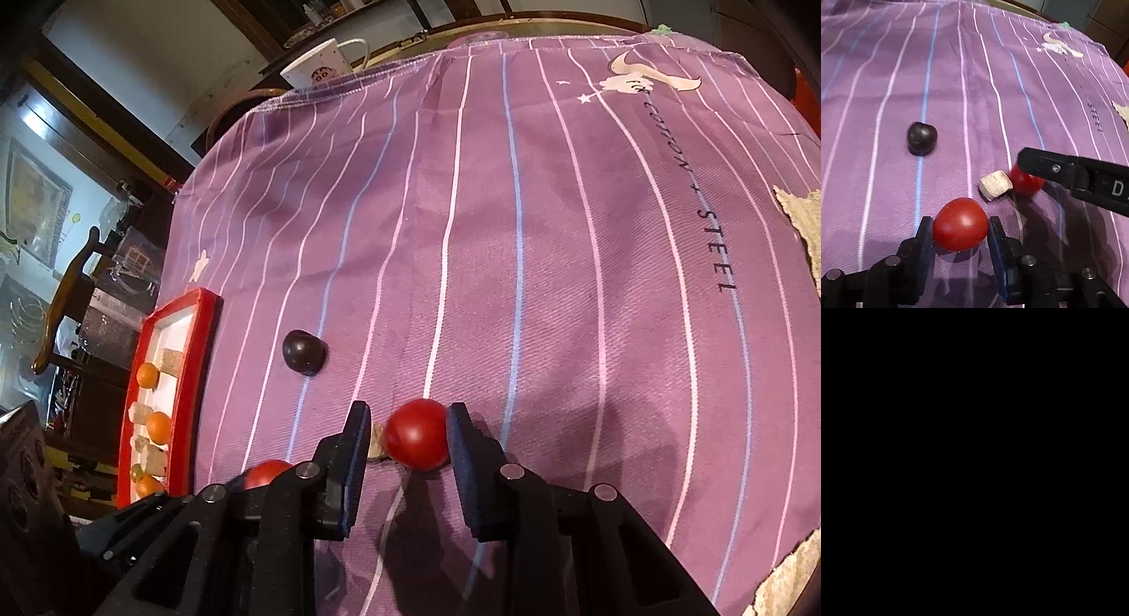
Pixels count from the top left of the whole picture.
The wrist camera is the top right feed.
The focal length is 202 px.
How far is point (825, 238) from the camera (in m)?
0.13
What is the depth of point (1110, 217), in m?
0.18
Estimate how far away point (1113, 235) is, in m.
0.17
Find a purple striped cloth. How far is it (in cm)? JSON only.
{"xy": [929, 63], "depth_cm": 23.7}
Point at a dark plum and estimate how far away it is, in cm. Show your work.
Position in the image: (922, 138)
Opposite edges: (906, 136), (936, 142)
Apparent size = sqrt((936 - 906)**2 + (142 - 136)**2) = 31 px
Physical size ~ 2.7 cm
Depth = focal length * physical size / apparent size = 202 * 2.7 / 31 = 17.6 cm
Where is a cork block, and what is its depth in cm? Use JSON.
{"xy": [996, 188], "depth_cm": 15.6}
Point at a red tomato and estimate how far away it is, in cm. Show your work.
Position in the image: (959, 224)
Opposite edges: (932, 224), (988, 224)
Apparent size = 988 - 932 = 56 px
Physical size ~ 3.2 cm
Depth = focal length * physical size / apparent size = 202 * 3.2 / 56 = 11.5 cm
